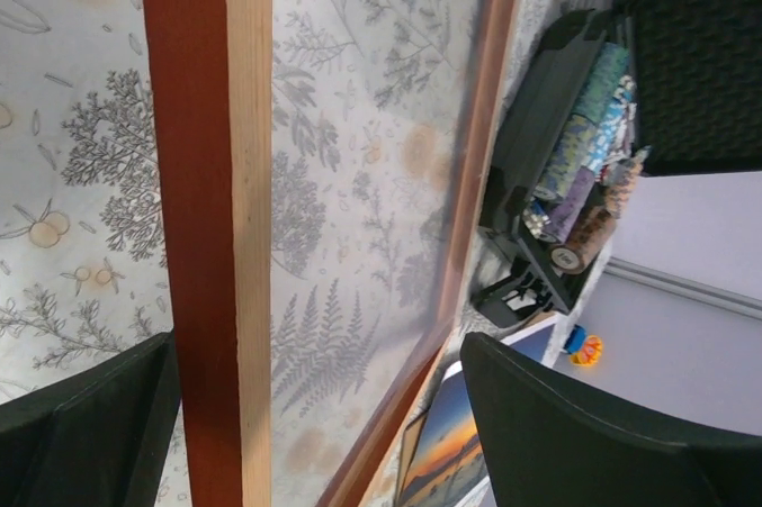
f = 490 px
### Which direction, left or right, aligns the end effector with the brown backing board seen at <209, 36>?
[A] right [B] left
B

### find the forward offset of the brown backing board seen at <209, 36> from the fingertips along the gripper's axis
0.5 centimetres.

